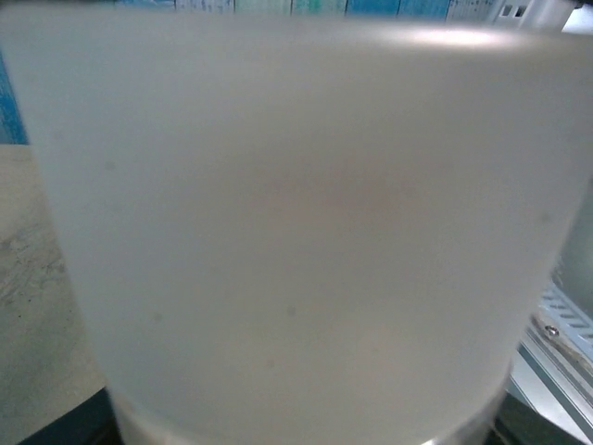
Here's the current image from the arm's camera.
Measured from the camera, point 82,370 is 215 millimetres away.
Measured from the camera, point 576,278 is 359 millimetres away.
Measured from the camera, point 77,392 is 203 millimetres away.
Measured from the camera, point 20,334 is 233 millimetres away.
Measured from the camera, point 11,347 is 224 millimetres away.
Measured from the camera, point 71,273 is 287 millimetres away.
